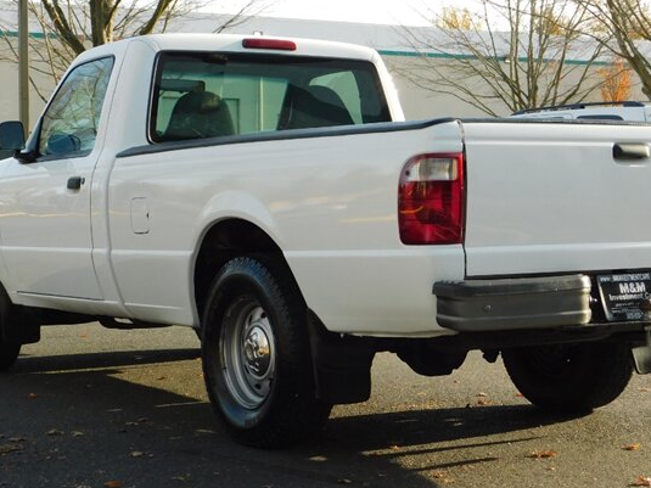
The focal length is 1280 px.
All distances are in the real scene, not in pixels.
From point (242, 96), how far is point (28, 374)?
2691 millimetres

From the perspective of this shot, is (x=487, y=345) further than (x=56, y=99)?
No

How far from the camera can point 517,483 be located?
5591 millimetres

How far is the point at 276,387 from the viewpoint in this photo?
19.7ft

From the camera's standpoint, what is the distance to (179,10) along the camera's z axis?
67.1 ft

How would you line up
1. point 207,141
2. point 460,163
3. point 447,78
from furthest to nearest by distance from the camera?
point 447,78
point 207,141
point 460,163

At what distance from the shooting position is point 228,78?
7.60m

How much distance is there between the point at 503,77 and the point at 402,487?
22010 millimetres

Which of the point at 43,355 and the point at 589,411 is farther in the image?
the point at 43,355

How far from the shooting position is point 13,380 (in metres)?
8.63

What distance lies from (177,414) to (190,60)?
206cm

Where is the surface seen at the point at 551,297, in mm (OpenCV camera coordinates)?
(921, 218, 5202)

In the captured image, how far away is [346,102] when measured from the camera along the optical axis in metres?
7.86

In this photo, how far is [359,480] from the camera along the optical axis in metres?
5.68

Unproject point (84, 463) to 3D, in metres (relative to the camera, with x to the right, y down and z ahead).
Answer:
(-1.13, 1.03, 6.07)

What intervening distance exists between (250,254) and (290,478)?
3.74 feet

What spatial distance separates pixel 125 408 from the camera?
297 inches

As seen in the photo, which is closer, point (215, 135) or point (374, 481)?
point (374, 481)

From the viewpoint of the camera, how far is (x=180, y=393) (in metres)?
8.03

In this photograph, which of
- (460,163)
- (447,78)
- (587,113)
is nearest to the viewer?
(460,163)

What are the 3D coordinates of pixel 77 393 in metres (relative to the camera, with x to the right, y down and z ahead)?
(-1.56, 0.94, 8.09)

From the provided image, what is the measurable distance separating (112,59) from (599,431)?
359cm

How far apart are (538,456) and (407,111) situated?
35869 millimetres
